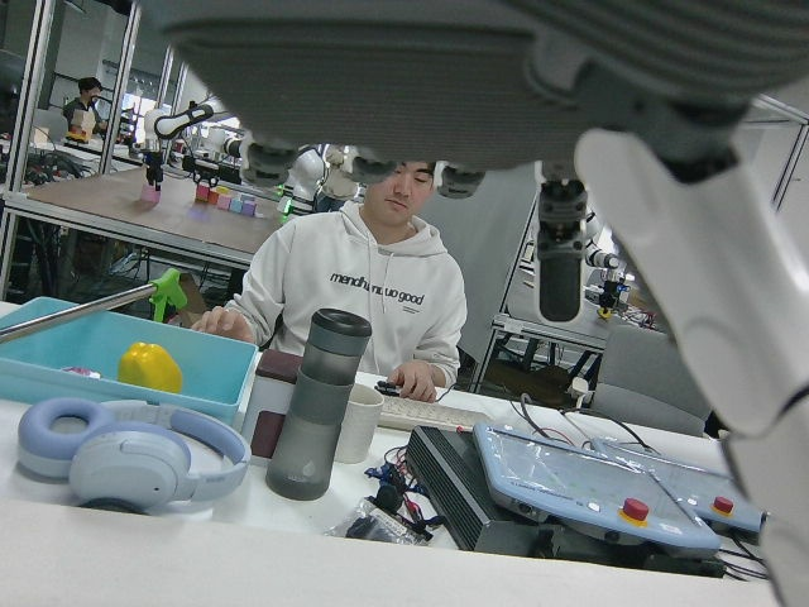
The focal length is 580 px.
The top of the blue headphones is 6.1 cm above the table.
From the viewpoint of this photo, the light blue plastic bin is 85.1 cm away.
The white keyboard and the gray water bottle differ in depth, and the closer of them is the gray water bottle.
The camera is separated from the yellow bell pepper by 76.8 cm.
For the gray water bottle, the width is 6.8 cm.
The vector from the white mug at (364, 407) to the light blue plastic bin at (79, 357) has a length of 42.4 cm.
